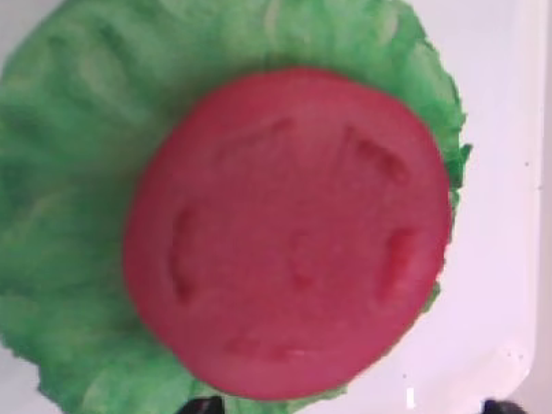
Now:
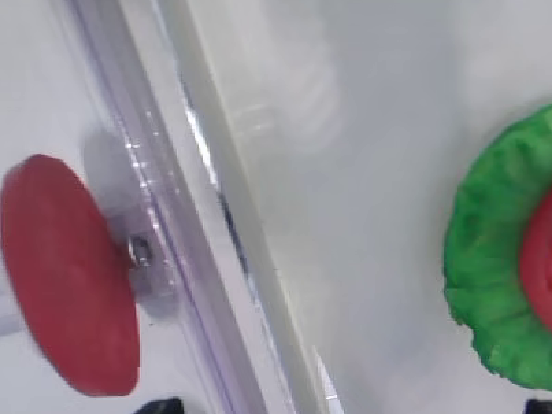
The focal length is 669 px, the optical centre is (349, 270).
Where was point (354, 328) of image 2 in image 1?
out of view
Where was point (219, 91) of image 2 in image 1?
out of view
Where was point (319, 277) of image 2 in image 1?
out of view
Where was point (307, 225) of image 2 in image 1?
out of view
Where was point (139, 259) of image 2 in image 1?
out of view
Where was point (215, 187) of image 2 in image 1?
out of view
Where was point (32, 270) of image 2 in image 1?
out of view
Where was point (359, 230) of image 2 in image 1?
out of view
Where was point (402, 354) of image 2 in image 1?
out of view
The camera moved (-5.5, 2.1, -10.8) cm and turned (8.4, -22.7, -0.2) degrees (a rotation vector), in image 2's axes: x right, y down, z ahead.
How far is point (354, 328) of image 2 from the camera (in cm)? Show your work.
Match in image 1: out of view, so can't triangulate
Estimated depth ≈ 28.5 cm
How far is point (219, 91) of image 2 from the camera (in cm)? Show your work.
Match in image 1: out of view, so can't triangulate
Estimated depth ≈ 25.2 cm
